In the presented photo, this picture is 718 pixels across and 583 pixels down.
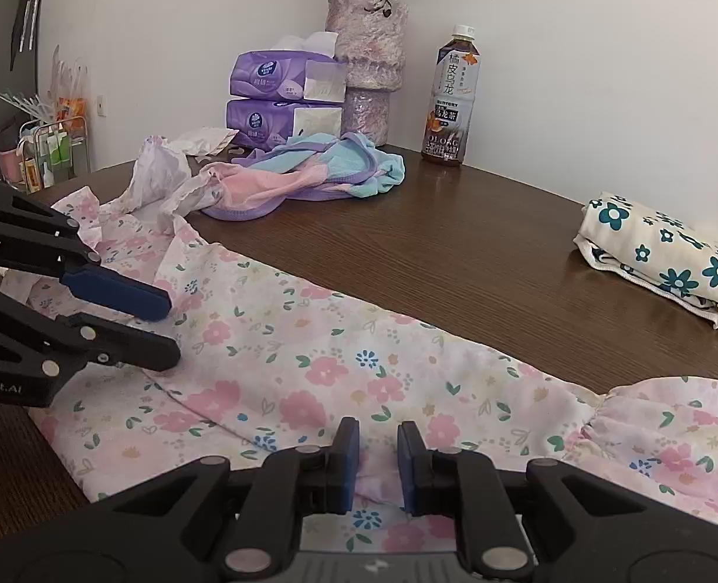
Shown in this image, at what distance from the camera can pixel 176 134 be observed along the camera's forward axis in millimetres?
1123

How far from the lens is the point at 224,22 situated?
34.11 inches

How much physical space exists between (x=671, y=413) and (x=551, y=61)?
1.785 feet

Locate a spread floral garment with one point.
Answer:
(319,363)

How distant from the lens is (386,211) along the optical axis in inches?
16.07

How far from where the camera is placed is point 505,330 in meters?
0.253

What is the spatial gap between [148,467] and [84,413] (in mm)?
45

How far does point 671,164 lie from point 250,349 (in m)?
0.569

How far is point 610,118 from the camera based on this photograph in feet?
1.614

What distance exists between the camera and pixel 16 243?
0.155 meters

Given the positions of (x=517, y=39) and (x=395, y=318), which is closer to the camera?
(x=395, y=318)

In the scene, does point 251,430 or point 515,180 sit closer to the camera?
point 251,430

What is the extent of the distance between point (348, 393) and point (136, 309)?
0.382ft

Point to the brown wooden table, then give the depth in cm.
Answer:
(495,258), 34.4 cm

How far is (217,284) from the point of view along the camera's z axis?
0.237 meters

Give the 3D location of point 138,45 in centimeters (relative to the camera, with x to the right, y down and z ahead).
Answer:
(-71.0, -80.1, 111.6)

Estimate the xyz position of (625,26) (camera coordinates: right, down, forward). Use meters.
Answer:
(0.346, -0.366, 0.426)

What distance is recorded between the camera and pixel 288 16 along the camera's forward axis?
2.478ft
